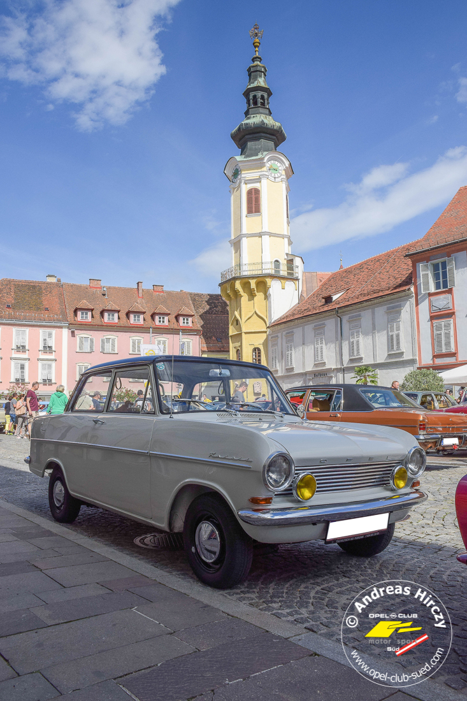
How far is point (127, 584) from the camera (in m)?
3.887
